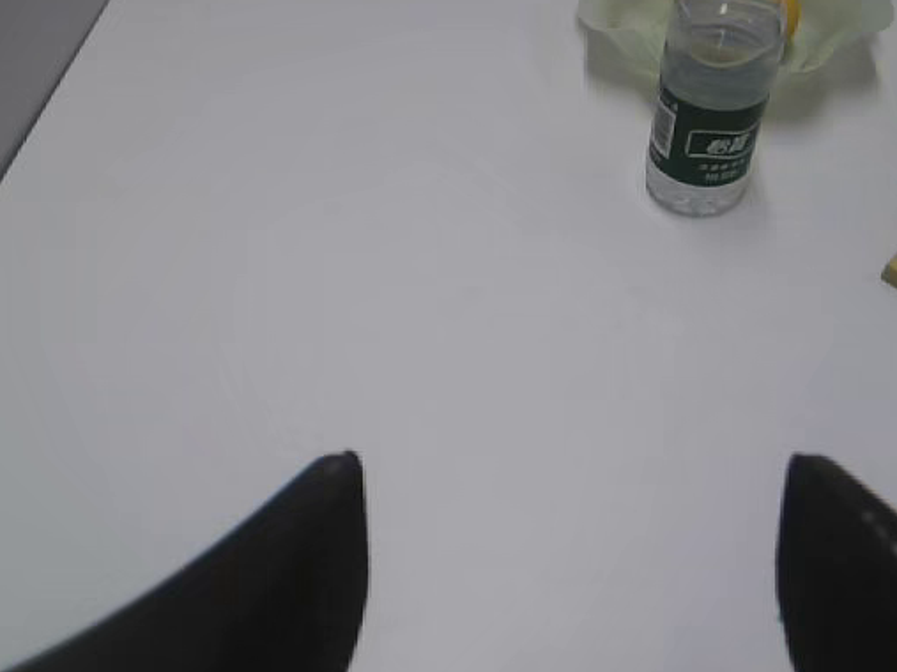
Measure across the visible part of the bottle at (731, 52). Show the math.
True size ≈ 5.6 cm
Endpoints: (667, 40), (779, 61)
Size in pixels = sqrt((779 - 667)^2 + (61 - 40)^2) = 114 px
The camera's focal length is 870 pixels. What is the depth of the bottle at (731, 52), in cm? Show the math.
Distance from the camera = focal length * true size / size in pixels = 870 * 5.6 / 114 = 42.7 cm
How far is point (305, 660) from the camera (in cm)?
9.7
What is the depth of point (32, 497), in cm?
37.3
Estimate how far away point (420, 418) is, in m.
0.404
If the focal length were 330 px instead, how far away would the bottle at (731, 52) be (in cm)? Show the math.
Distance from the camera = focal length * true size / size in pixels = 330 * 5.6 / 114 = 16.2 cm
